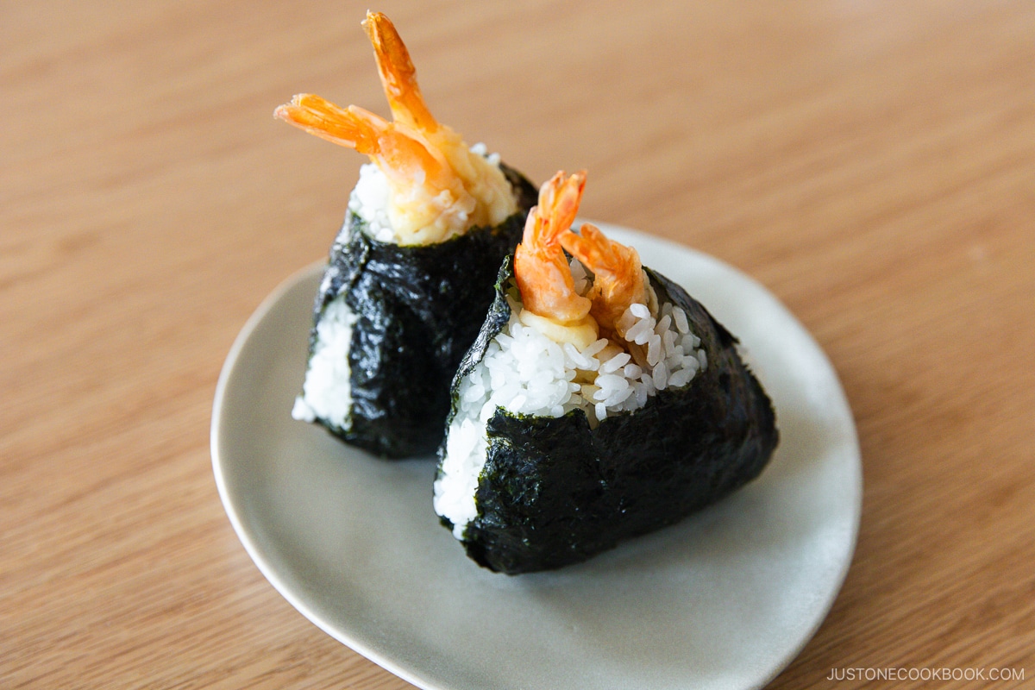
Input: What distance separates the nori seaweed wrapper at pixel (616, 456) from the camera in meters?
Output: 0.327 meters.
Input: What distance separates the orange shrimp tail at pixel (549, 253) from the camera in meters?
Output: 0.304 meters.
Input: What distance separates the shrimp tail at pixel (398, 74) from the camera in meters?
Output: 0.332 meters.
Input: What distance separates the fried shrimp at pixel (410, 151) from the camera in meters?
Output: 0.334 meters.
